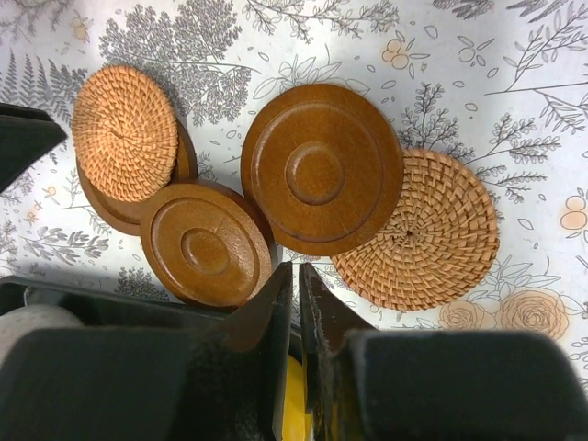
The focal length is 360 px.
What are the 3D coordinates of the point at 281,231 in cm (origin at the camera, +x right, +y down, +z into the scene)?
(-1.1, 0.5, 24.8)

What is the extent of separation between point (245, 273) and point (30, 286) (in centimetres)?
22.1

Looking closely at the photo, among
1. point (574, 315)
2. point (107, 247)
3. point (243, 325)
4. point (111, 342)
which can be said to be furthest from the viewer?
point (107, 247)

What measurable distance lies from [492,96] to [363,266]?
12.9 centimetres

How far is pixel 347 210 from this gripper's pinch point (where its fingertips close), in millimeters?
89

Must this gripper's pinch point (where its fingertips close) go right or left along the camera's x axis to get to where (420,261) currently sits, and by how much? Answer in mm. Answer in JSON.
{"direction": "right", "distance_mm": 80}

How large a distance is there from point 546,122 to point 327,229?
0.454 ft

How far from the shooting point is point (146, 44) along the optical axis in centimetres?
26.4

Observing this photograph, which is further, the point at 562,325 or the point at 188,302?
the point at 188,302

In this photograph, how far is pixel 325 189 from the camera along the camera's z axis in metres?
0.23

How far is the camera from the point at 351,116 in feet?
0.71

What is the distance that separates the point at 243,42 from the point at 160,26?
68 mm

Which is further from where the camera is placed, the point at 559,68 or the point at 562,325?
the point at 562,325

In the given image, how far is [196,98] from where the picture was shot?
26.1 cm

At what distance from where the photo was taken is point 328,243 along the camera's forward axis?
0.772 ft

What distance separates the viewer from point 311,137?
0.23m

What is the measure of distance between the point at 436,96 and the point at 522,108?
1.84 inches

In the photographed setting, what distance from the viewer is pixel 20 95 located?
31.2cm

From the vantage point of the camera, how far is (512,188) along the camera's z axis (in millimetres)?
211

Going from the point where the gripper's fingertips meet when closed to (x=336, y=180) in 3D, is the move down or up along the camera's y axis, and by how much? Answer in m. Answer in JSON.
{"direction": "up", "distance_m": 0.047}

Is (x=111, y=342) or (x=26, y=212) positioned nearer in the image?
(x=111, y=342)

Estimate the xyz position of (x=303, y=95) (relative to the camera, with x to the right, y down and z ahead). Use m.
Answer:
(0.004, -0.081, 0.226)

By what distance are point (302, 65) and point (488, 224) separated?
0.15 metres

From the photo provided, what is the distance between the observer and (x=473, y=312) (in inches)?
9.18

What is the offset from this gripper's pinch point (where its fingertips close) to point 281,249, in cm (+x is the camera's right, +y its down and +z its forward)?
(-1.1, 0.0, 11.7)

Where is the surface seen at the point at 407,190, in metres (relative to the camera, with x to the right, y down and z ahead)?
(0.069, -0.021, 0.225)

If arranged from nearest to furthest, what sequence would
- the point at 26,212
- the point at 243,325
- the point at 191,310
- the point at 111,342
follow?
1. the point at 111,342
2. the point at 243,325
3. the point at 191,310
4. the point at 26,212
